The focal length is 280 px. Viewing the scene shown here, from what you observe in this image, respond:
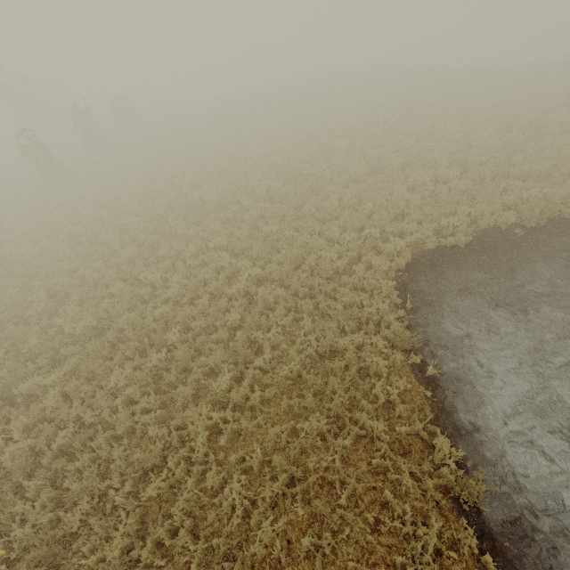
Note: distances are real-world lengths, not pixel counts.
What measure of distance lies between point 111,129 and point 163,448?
114 feet

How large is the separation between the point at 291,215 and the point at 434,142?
30.1ft

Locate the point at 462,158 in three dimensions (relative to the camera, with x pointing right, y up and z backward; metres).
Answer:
(7.40, 5.28, -11.87)

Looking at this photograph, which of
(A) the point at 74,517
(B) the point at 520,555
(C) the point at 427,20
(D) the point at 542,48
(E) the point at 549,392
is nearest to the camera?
(B) the point at 520,555

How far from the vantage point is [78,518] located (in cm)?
495

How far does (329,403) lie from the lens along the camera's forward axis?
606 centimetres

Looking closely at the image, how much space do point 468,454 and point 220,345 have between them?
569 centimetres

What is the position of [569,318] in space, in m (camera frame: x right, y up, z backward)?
(6.73, -0.79, -6.74)

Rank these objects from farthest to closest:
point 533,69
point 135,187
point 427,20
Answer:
point 427,20 > point 533,69 > point 135,187

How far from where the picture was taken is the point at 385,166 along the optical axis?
13320 millimetres

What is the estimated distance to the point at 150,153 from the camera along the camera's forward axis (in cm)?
2048

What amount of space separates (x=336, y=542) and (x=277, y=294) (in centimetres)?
547

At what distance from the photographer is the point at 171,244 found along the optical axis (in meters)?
11.4

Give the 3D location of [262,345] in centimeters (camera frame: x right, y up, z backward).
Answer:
(-59, -156, -741)

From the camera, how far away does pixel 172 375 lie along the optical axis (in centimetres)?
680

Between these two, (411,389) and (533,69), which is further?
(533,69)

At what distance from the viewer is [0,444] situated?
20.9 feet

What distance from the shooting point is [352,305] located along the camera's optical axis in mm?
7930

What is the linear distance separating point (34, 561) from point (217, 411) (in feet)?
11.3

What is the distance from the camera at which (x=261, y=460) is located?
544 centimetres

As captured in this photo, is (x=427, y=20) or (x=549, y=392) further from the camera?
(x=427, y=20)

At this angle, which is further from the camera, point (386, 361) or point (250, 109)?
point (250, 109)
